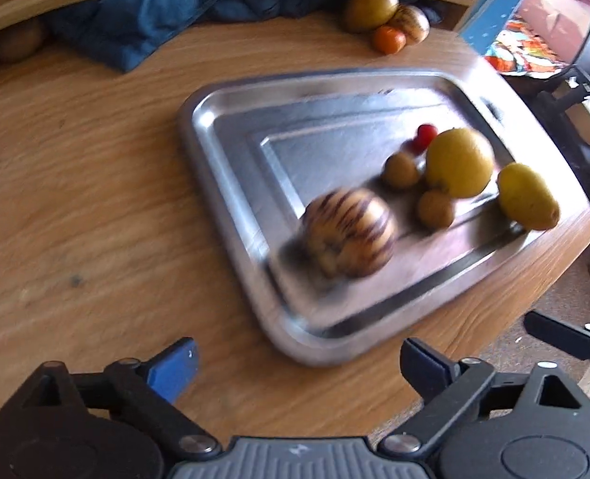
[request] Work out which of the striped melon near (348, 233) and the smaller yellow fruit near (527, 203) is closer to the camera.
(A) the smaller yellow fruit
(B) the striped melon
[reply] B
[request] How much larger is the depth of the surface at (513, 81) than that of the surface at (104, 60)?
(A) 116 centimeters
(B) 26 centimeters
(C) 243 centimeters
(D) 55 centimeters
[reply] A
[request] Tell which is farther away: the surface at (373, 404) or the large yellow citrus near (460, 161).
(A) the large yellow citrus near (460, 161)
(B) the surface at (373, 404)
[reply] A
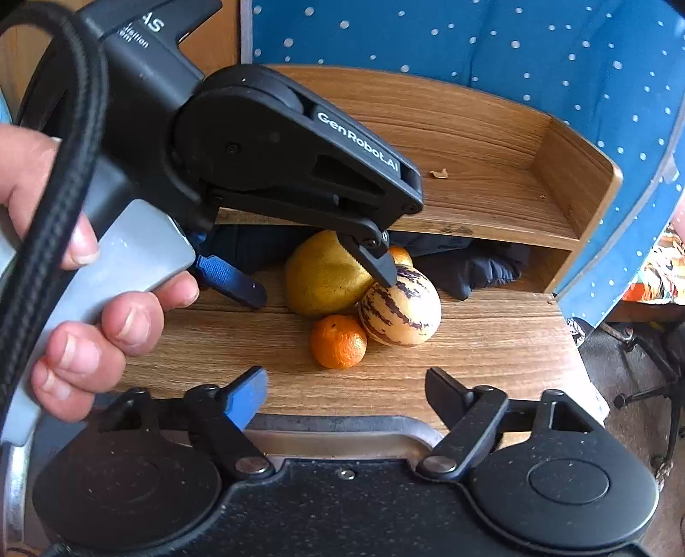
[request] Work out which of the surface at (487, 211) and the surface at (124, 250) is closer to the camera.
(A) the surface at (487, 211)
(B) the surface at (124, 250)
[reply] B
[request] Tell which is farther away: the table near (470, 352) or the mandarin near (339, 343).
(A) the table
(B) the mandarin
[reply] A
